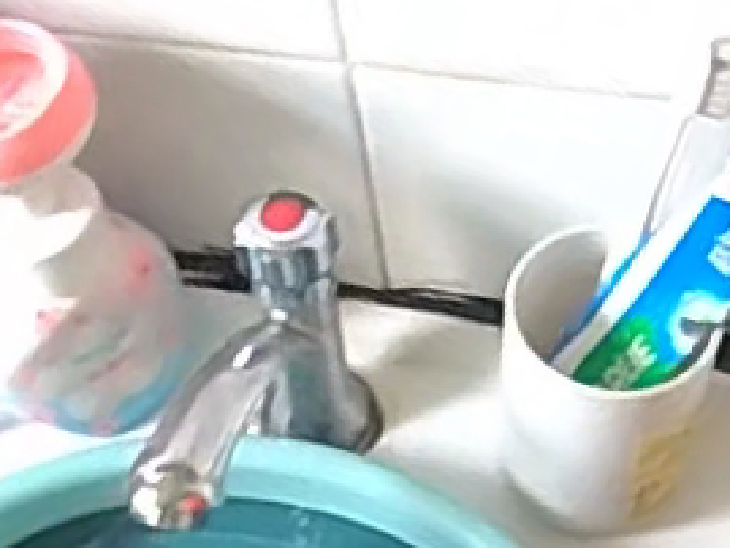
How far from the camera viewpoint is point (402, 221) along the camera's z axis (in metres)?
0.580

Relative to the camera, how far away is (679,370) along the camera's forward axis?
501mm

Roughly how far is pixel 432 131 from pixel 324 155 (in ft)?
0.152

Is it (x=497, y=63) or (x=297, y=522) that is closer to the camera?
(x=497, y=63)

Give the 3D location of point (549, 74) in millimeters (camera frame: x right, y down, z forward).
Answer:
(61, -66, 501)

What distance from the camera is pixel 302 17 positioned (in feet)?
1.650

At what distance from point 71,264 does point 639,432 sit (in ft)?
0.673

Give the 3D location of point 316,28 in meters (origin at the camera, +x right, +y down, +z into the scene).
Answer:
(-0.016, -0.081, 0.504)

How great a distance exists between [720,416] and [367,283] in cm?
15.2

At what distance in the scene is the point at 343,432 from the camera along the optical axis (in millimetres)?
592

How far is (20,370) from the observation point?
1.852 feet

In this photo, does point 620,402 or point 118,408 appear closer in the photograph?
point 620,402

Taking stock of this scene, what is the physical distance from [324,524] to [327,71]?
0.553 ft

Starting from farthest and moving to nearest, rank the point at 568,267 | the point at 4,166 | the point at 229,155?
1. the point at 229,155
2. the point at 568,267
3. the point at 4,166

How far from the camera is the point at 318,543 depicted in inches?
22.28

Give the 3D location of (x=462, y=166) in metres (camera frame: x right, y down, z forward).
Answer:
(0.036, -0.039, 0.552)

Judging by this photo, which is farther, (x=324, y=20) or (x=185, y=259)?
(x=185, y=259)

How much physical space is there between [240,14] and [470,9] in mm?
79

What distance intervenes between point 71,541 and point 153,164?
0.147 metres

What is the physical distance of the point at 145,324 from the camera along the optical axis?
0.586 metres

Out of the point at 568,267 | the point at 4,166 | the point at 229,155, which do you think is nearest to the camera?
the point at 4,166

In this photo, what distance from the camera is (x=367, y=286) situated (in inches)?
24.37

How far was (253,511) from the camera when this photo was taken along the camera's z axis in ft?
1.867
